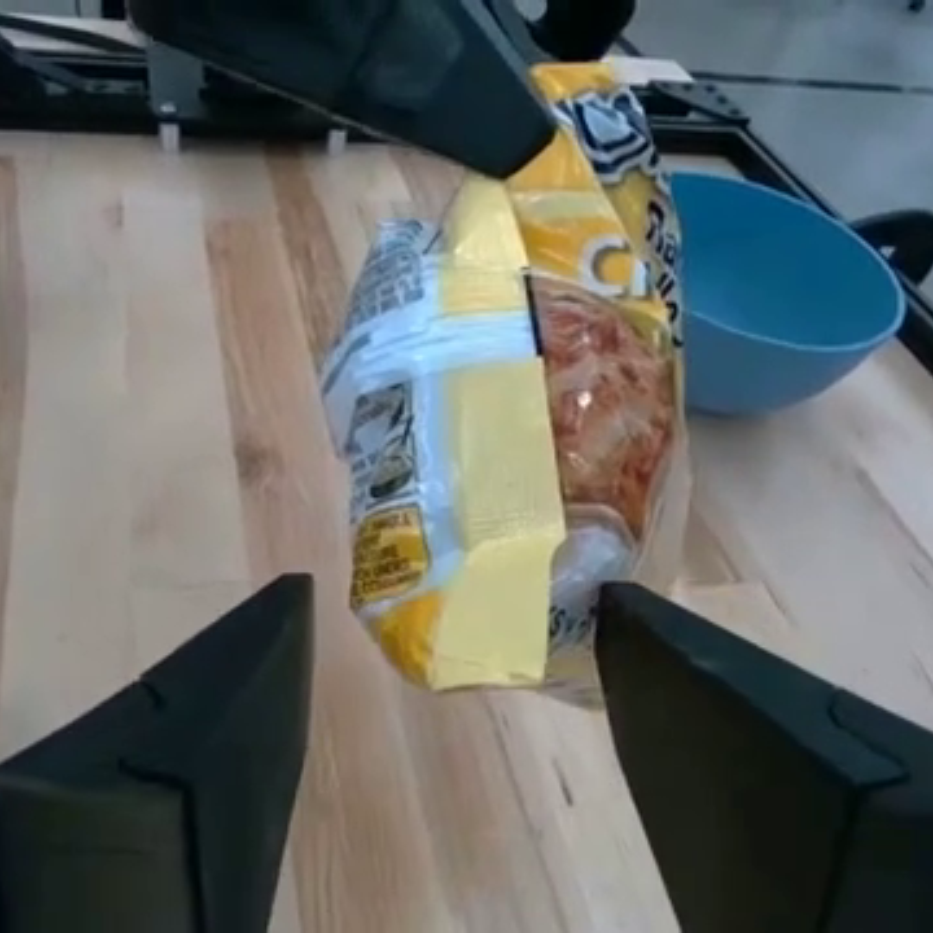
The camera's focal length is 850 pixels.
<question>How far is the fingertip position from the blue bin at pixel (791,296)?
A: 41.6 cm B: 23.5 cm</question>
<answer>A</answer>
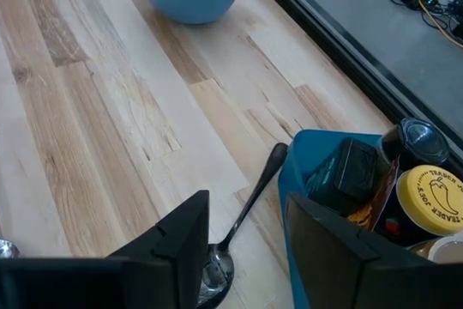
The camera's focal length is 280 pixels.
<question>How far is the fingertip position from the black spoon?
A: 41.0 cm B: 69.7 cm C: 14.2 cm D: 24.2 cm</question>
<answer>C</answer>
